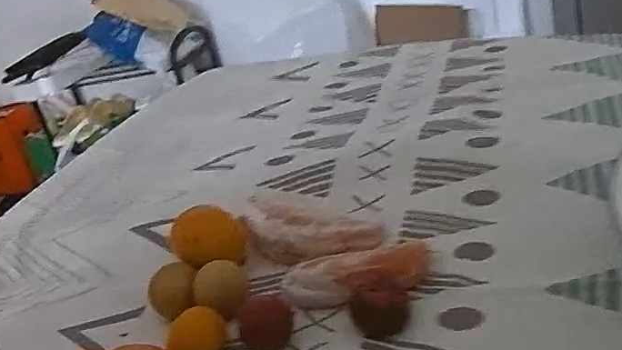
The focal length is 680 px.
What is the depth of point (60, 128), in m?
2.099
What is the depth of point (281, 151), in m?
0.435
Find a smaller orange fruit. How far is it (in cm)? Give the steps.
Pixel: (205, 234)
Edges: (169, 240), (245, 231)
Span in pixels = √((245 - 169)² + (240 - 231)²) = 77 px
Physical span ≈ 3.7 cm
Distance = focal length × physical span / span in pixels = 680 × 3.7 / 77 = 32.7 cm
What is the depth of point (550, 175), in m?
0.336
